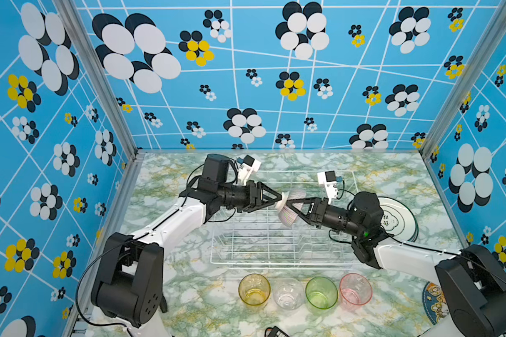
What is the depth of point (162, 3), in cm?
84.8
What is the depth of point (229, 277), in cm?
90.6
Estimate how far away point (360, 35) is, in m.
0.919
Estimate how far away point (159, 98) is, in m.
1.079
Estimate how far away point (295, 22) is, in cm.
88.6
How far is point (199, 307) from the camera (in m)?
0.850
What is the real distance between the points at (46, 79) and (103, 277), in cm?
58.0
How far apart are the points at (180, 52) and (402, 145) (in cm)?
91.1
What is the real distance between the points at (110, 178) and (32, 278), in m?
0.458
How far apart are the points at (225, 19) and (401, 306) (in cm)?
95.0
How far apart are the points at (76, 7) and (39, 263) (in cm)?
69.0
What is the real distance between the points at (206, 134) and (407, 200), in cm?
78.3
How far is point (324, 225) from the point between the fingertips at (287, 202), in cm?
11.2
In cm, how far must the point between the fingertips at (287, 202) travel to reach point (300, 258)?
21.1
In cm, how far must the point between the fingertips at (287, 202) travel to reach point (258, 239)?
23.7
